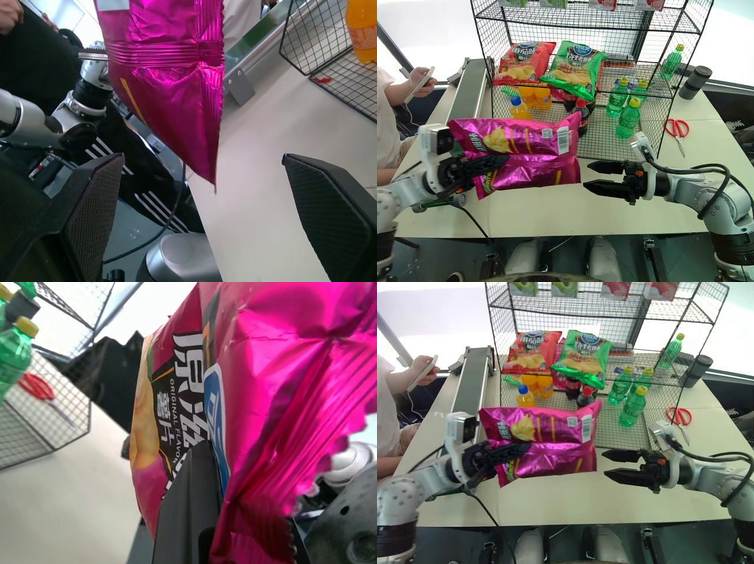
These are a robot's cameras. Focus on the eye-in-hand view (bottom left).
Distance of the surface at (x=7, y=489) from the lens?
About 335 millimetres from the camera.
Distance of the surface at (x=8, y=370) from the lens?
About 377 millimetres from the camera.
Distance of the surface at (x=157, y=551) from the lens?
About 64 millimetres from the camera.
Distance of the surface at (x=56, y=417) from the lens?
About 570 millimetres from the camera.
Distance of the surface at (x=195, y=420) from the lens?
About 111 millimetres from the camera.
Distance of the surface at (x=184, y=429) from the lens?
About 120 millimetres from the camera.
